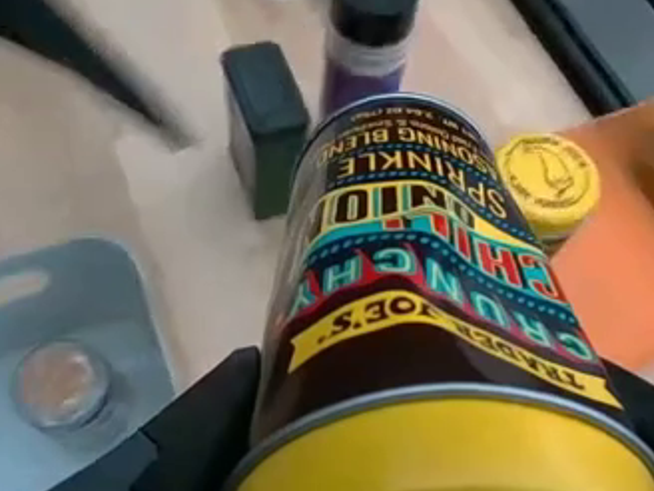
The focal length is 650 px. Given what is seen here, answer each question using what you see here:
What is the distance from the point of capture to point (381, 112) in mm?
127

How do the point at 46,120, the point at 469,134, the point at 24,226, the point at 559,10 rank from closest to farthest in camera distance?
the point at 469,134 → the point at 24,226 → the point at 46,120 → the point at 559,10

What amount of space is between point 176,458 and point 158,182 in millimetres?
333

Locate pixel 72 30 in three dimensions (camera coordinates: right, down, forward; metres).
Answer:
(-0.057, -0.048, 0.149)

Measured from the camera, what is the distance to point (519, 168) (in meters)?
0.273

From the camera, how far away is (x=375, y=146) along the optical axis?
0.373ft

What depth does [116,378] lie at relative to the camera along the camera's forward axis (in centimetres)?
32.9

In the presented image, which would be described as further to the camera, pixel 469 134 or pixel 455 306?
pixel 469 134

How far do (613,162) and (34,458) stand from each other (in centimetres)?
36.0

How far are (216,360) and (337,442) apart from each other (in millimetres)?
291

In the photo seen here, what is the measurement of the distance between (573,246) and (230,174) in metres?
0.210

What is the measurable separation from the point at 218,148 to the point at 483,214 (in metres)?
0.320

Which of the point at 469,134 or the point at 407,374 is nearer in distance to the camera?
the point at 407,374

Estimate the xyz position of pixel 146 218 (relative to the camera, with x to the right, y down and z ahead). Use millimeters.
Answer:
(-103, -15, 373)

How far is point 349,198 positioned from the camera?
98 millimetres

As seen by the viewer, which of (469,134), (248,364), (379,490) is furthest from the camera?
(469,134)

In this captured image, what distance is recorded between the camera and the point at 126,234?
36.7cm

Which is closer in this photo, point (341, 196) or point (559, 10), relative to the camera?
point (341, 196)

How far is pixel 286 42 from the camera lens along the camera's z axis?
17.41 inches

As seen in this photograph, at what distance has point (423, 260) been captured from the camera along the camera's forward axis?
0.079m

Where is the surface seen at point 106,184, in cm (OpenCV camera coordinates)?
(-12.8, -3.5, 38.2)

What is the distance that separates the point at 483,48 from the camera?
452 millimetres
